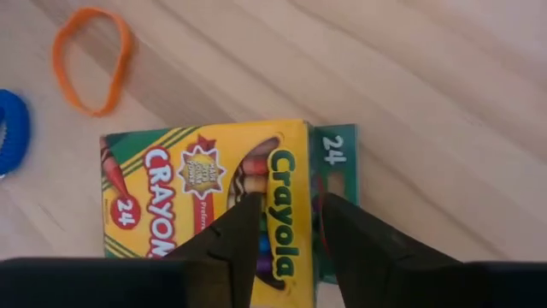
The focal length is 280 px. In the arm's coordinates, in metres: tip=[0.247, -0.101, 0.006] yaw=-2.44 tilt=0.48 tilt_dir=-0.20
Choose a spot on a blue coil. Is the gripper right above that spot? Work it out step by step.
Blue coil: at (14, 111)
Going straight down, the gripper lands at: (297, 202)
Gap right in the image ≈ -0.183 m
Gap up in the image ≈ 0.045 m
Image right, in the arm's axes = (cos(yaw), sin(yaw)) = (cos(-2.44), sin(-2.44)) = (-0.764, -0.645)
Image up, in the arm's axes = (-sin(yaw), cos(yaw)) = (0.645, -0.764)
Move = gap right × image right + gap up × image up = -0.183 × (-0.764, -0.645) + 0.045 × (0.645, -0.764) = (0.169, 0.084) m
Target = tip + move = (0.247, -0.101) + (0.169, 0.084) = (0.416, -0.017) m
Length of the move = √(0.169² + 0.084²) = 0.189 m
Lined up (within 0.02 m)? 0.189 ≥ 0.02, so no
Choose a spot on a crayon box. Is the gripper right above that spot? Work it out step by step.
Crayon box: at (181, 172)
Going straight down, the gripper lands at: (297, 202)
Gap right in the image ≈ -0.046 m
Gap up in the image ≈ 0.011 m
Image right, in the arm's axes = (cos(yaw), sin(yaw)) = (cos(-2.44), sin(-2.44)) = (-0.764, -0.645)
Image up, in the arm's axes = (-sin(yaw), cos(yaw)) = (0.645, -0.764)
Move = gap right × image right + gap up × image up = -0.046 × (-0.764, -0.645) + 0.011 × (0.645, -0.764) = (0.042, 0.021) m
Target = tip + move = (0.247, -0.101) + (0.042, 0.021) = (0.289, -0.080) m
Length of the move = √(0.042² + 0.021²) = 0.047 m
Lined up (within 0.02 m)? 0.047 ≥ 0.02, so no
